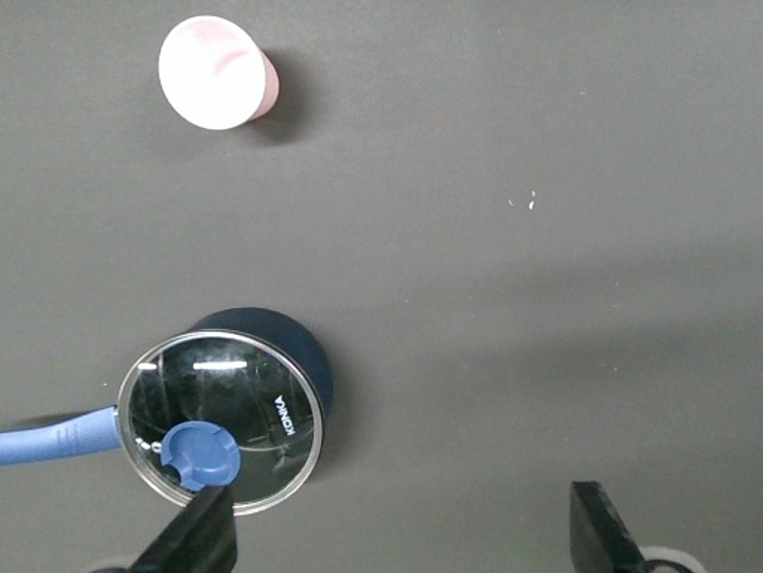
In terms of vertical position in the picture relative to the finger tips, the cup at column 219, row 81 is further up.
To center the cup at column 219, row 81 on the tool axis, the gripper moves 166 mm left and 212 mm up.
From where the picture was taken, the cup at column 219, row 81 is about 456 mm away.
